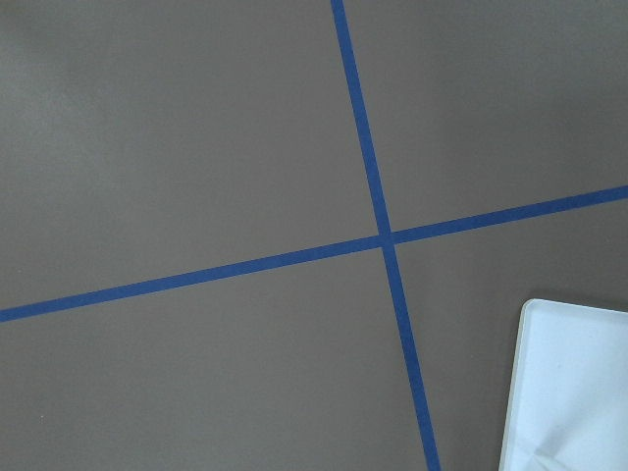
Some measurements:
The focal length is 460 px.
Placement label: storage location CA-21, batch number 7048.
1. Looking at this photo, what's the depth of pixel [350, 298]? In m, please. Reply in plain English.
The camera is 0.368 m from pixel [350, 298].
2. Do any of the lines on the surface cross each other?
Yes, they do.
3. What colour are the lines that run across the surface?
The lines are blue.
4. Please tell me the depth of the white tray at pixel [579, 392] as seen from the camera. In m, please. Reply in plain English.
0.349 m, roughly.
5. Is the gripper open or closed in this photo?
The gripper is not visible in this photo, so its state cannot be determined.
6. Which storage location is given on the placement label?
CA-21
